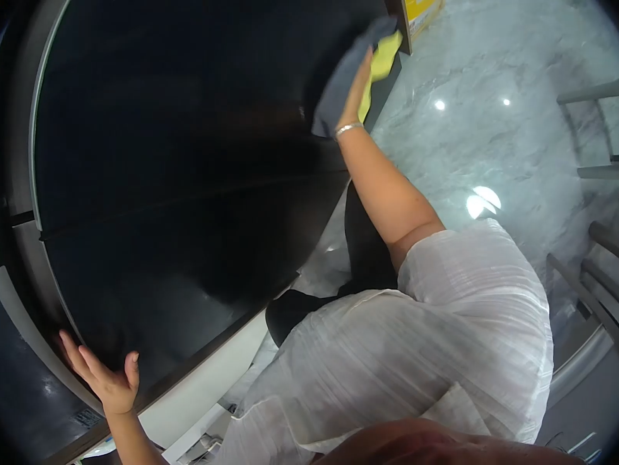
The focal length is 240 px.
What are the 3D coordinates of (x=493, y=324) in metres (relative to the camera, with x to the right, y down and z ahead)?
(0.143, 0.072, 0.133)

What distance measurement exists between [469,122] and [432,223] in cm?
54.8

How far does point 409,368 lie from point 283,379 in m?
0.141

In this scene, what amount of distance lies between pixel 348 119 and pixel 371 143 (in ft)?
0.181

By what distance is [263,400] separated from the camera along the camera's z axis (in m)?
0.214

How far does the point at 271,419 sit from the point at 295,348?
0.096m

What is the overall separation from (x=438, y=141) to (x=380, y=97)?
0.240m

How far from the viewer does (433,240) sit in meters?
0.273

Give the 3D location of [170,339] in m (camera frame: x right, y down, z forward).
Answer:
(-0.983, 0.760, 1.357)

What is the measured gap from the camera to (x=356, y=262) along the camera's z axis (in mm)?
540

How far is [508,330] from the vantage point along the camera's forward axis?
12.2 centimetres

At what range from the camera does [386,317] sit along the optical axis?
209 mm

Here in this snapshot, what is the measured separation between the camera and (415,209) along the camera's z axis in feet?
1.099

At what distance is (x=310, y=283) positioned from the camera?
101.3 centimetres

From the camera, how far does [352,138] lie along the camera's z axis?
365 millimetres

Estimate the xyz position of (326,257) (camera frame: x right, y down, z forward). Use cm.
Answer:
(6.5, 9.8, 94.4)

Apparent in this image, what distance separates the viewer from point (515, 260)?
17.6cm

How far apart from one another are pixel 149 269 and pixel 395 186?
1.384m
